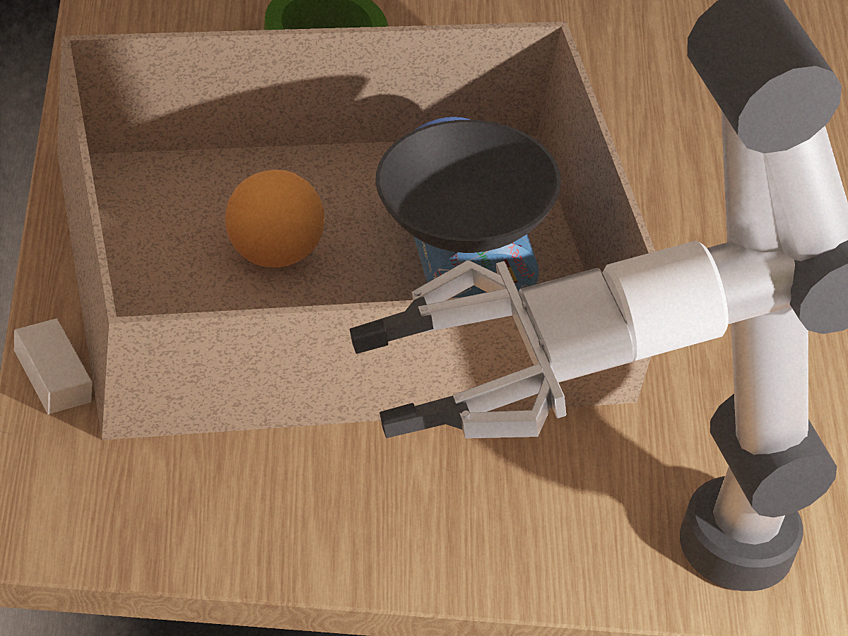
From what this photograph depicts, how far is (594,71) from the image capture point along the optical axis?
202.3 centimetres

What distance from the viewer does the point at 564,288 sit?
140.6 cm

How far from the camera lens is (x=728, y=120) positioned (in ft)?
4.34

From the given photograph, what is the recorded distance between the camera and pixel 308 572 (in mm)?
1605

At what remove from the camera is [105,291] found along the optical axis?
1.60m

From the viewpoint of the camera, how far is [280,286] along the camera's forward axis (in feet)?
5.86

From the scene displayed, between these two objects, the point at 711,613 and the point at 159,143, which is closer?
the point at 711,613

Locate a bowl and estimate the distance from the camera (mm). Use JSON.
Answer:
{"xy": [468, 184], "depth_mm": 1765}

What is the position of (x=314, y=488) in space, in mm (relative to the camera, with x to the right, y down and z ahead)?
(-77, 120, 1658)

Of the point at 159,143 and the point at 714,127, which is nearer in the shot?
the point at 159,143

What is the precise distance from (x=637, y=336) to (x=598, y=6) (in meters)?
0.76

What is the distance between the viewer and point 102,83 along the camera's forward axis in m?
1.81

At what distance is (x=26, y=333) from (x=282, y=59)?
0.31 meters

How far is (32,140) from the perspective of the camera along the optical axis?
3026mm

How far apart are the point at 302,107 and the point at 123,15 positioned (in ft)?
0.70

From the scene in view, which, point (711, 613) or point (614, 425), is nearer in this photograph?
point (711, 613)

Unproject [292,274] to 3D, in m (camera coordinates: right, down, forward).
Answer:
(-0.100, -0.033, 1.797)

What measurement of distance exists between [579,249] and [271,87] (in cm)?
27.5
